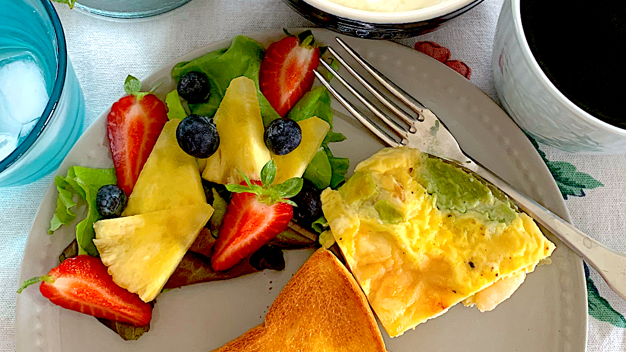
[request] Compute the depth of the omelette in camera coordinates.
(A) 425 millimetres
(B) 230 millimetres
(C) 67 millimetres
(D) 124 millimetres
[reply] A
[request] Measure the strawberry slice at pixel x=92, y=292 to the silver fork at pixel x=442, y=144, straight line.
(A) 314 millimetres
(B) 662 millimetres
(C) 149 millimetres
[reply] C
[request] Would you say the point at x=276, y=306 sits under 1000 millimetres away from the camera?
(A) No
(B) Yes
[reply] B
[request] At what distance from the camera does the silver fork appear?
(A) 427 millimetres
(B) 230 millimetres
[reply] A
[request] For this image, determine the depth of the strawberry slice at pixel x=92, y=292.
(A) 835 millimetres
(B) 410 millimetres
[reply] B
